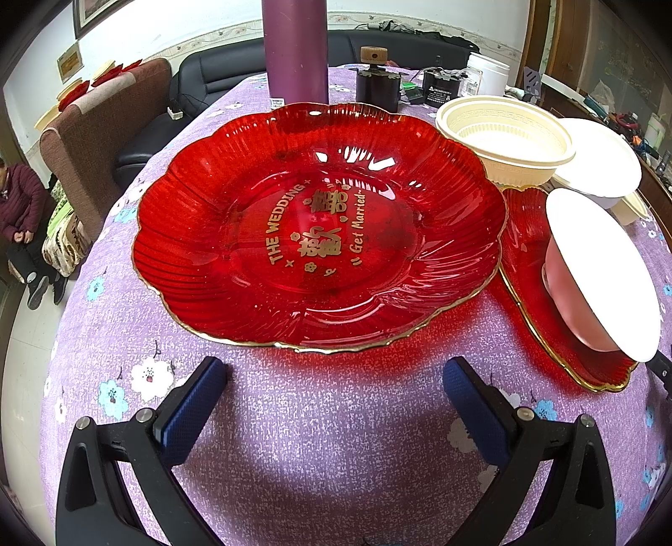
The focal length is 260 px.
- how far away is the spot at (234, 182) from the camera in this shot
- around 0.168 m
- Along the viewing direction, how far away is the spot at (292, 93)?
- around 0.197 m
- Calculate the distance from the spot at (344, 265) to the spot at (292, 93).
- around 0.187 m
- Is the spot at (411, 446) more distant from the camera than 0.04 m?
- yes
